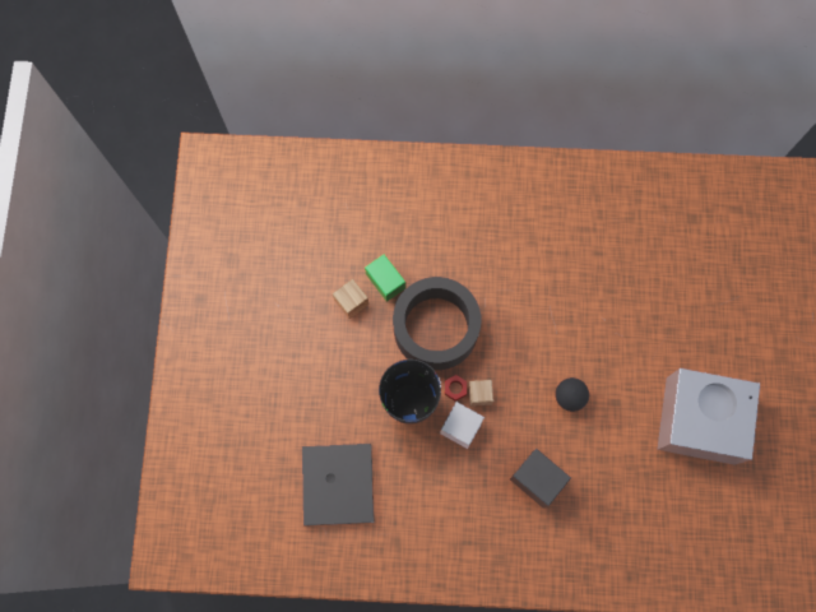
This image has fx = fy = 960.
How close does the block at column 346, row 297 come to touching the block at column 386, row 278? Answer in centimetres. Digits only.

2

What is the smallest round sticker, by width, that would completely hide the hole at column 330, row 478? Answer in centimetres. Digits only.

1

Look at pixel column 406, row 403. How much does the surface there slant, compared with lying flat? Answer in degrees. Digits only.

0

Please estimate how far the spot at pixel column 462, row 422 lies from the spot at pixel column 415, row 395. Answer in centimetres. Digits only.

7

